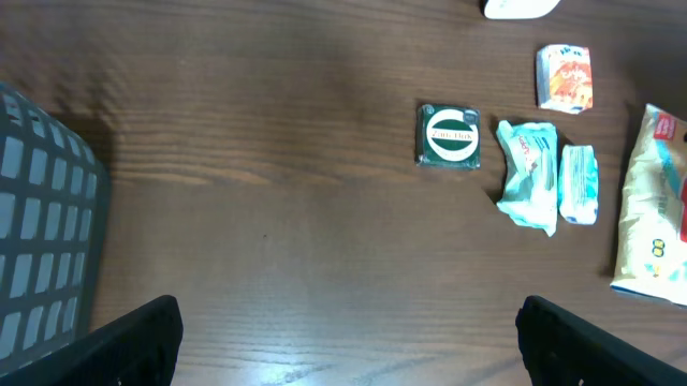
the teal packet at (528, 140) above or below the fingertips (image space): Above.
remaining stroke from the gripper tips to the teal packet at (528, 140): 28.6 cm.
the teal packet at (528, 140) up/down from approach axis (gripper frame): Down 3.9 cm.
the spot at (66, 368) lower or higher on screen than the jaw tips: Lower.
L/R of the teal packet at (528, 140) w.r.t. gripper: Right.
